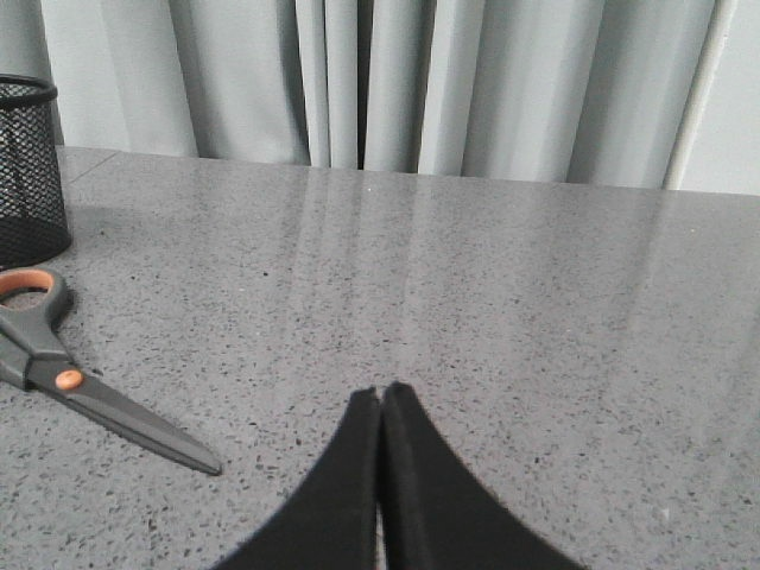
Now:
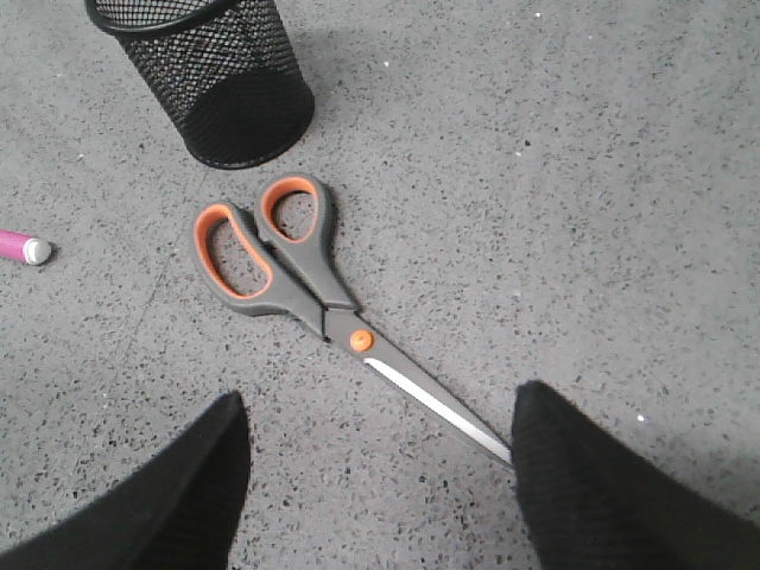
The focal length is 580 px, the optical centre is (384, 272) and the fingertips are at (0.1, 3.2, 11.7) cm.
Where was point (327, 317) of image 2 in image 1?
[34, 364]
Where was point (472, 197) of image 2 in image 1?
[211, 300]
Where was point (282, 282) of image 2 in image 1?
out of view
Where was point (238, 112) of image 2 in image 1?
out of view
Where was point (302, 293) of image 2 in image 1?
[9, 344]
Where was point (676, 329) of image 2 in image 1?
[376, 375]
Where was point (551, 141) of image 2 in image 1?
[285, 274]
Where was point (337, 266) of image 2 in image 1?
[60, 337]
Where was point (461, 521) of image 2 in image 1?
[148, 524]
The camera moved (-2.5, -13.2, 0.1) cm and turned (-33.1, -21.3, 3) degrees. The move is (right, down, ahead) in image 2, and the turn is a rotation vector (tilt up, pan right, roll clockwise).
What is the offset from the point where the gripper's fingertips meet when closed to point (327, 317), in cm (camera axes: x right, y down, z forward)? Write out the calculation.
Same point in image 1: (34, 364)
Lens distortion: small
With the camera's turn undone = (34, 364) rotated by (33.1, 21.3, -3) degrees = (270, 33)
Parallax in y = 33 - 317 = -284 px
Pixels from centre = 33 - 272 = -239 px
Depth = (focal length * move down - pixels from centre * move ahead) / parallax = (580 * (-13.2) - (-239) * 0.1) / (-284) = (-7656 - (-23.9)) / (-284) = -7632.1 / (-284) = 26.9 cm
Right of the camera = (x - centre x) * depth / focal length = (327 - 384) * 26.9 / 580 = -2.6 cm
Down from the camera = (y - centre y) * depth / focal length = (317 - 272) * 26.9 / 580 = 2.1 cm
From the fingertips = (right, down, depth) - fingertips = (-2.6, 2.1, 26.9) - (0.1, 3.2, 11.7) = (-2.7, -1.1, 15.2) cm
Between the fingers? no
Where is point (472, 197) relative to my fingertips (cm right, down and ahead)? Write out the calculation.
Same point in image 1: (211, 300)
Lens distortion: small
With the camera's turn undone = (211, 300) rotated by (33.1, 21.3, -3) degrees = (421, -60)
Parallax in y = -60 - 197 = -257 px
Pixels from centre = -60 - 272 = -332 px
Depth = (focal length * move down - pixels from centre * move ahead) / parallax = (580 * (-13.2) - (-332) * 0.1) / (-257) = (-7656 - (-33.2)) / (-257) = -7622.8 / (-257) = 29.7 cm
Right of the camera = (x - centre x) * depth / focal length = (472 - 384) * 29.7 / 580 = 4.5 cm
Down from the camera = (y - centre y) * depth / focal length = (197 - 272) * 29.7 / 580 = -3.8 cm
From the fingertips = (right, down, depth) - fingertips = (4.5, -3.8, 29.7) - (0.1, 3.2, 11.7) = (4.4, -7.0, 18.0) cm
Between the fingers? no
